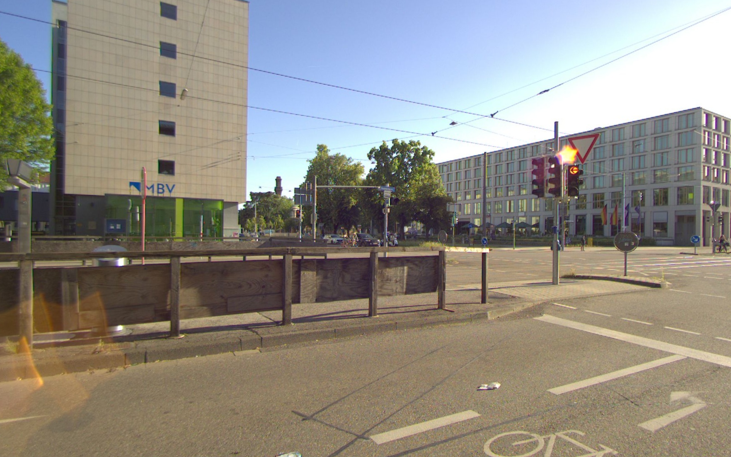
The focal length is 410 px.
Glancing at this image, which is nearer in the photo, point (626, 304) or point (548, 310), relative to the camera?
point (548, 310)

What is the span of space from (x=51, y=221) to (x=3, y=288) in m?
48.5

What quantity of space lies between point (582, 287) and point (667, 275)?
18.4 feet

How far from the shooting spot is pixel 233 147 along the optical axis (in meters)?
38.8

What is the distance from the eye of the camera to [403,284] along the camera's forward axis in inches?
271

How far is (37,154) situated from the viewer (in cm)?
3083

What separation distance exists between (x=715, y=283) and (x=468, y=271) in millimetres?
7136

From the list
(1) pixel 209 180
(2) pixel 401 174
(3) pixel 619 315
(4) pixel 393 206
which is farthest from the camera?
(2) pixel 401 174

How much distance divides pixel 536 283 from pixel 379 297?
5.08 m

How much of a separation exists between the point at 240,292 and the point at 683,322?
7178 mm

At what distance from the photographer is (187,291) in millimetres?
5188

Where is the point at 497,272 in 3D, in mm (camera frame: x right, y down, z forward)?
(4691, 1477, 14390)

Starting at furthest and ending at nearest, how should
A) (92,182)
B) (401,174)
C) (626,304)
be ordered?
(401,174) → (92,182) → (626,304)

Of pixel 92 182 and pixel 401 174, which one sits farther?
pixel 401 174

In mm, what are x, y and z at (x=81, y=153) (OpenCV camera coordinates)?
(-22713, -5789, 32993)

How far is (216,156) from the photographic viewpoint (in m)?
38.0

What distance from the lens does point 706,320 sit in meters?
7.02

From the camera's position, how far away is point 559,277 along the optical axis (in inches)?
479

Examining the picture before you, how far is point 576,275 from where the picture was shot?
13.0 metres

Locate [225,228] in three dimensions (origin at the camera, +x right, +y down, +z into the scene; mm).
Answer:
(-13101, -34, 38280)

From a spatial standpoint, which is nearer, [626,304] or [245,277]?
[245,277]

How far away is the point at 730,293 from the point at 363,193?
204 feet

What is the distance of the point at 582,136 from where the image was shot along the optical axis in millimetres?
10795
